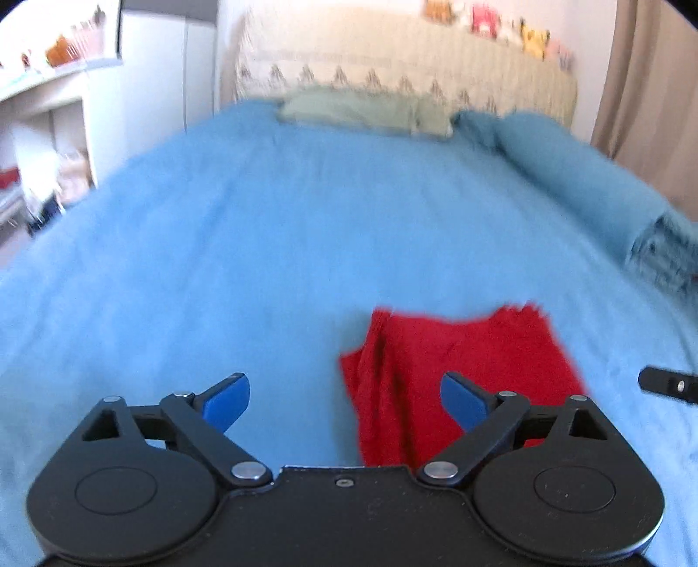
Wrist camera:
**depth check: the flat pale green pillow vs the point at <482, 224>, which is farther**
flat pale green pillow

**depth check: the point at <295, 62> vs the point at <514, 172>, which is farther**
point at <295, 62>

